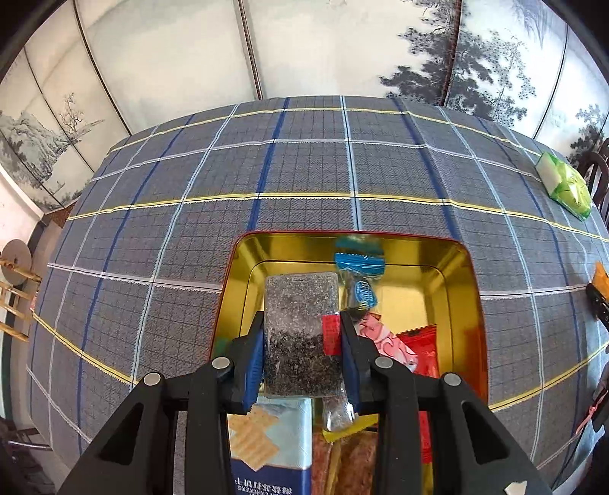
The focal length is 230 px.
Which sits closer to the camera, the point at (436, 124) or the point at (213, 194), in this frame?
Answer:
the point at (213, 194)
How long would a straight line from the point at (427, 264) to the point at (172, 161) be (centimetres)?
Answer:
37.9 centimetres
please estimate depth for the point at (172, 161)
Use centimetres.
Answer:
31.3 centimetres
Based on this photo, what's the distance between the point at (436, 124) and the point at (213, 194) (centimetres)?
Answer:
38.2 centimetres
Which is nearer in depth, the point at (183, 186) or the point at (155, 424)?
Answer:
the point at (155, 424)
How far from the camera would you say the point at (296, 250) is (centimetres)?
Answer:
18.4 centimetres
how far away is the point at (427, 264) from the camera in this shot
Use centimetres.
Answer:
18.3 centimetres
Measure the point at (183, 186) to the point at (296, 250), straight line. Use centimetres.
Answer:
20.5 centimetres
